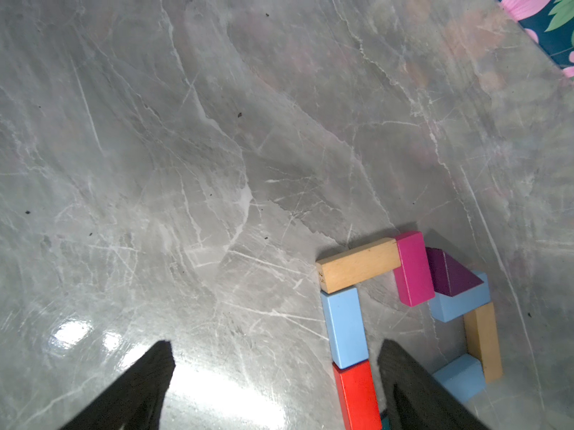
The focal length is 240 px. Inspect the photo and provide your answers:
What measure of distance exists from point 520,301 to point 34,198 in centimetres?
46.9

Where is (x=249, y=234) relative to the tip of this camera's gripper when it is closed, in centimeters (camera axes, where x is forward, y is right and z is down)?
(10.6, -2.9, -3.6)

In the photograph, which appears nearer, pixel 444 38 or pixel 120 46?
pixel 120 46

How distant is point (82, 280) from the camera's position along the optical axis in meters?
0.170

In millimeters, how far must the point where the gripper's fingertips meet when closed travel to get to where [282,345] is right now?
125

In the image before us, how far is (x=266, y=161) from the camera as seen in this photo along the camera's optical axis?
0.205m

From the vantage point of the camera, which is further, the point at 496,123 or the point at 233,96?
the point at 496,123

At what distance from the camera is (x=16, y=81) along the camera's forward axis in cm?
16.0

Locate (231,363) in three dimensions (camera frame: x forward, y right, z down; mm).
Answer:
(196, -45, 115)

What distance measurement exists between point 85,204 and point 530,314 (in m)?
0.459

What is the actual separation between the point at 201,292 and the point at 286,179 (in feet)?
0.366

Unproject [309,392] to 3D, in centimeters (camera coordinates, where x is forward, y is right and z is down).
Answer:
(21.3, 1.9, 14.8)

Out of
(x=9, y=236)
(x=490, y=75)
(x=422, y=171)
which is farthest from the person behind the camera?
(x=490, y=75)

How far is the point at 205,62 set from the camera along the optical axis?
193mm

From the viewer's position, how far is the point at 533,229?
0.947ft

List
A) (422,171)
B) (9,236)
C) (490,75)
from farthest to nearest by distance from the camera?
1. (490,75)
2. (422,171)
3. (9,236)

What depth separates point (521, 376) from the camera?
28.2cm

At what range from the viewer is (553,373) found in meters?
0.296

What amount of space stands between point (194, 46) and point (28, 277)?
0.652ft

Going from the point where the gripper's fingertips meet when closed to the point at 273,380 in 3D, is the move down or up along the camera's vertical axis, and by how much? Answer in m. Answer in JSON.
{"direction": "down", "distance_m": 0.082}

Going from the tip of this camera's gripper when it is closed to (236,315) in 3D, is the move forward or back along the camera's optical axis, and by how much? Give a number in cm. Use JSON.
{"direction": "forward", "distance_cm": 10.3}

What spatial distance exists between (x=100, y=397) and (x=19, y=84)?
21.0 centimetres

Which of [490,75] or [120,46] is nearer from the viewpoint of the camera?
[120,46]

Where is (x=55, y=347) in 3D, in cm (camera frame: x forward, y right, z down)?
(16.5, -16.3, 8.8)

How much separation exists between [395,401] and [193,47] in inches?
9.53

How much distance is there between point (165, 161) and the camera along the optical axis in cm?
18.5

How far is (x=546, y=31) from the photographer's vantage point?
29.2 centimetres
